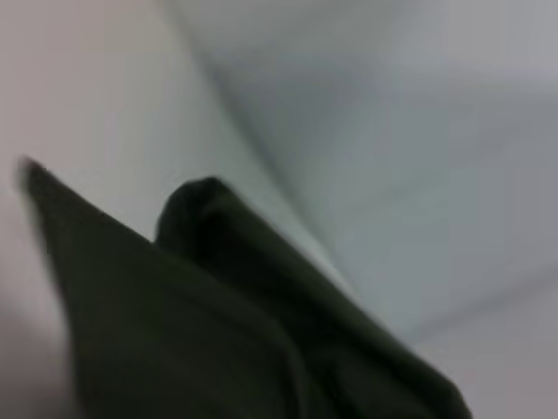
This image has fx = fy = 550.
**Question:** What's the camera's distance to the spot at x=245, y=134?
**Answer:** approx. 0.782m

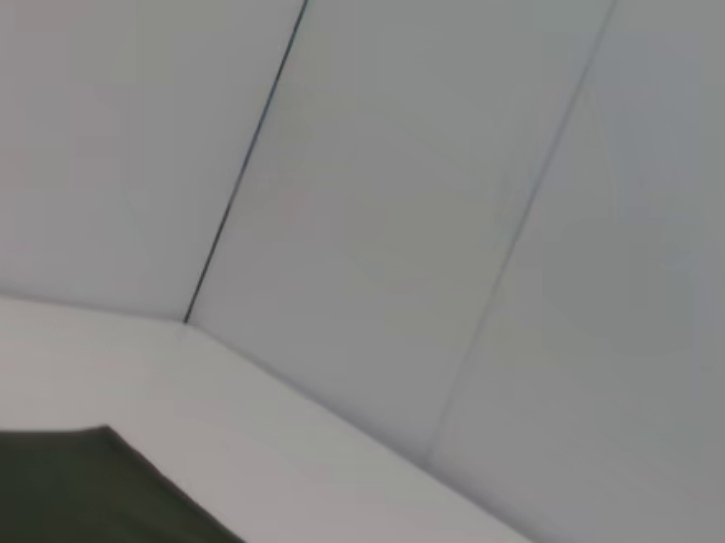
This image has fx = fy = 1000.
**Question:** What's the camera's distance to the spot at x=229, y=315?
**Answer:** approx. 1.213m

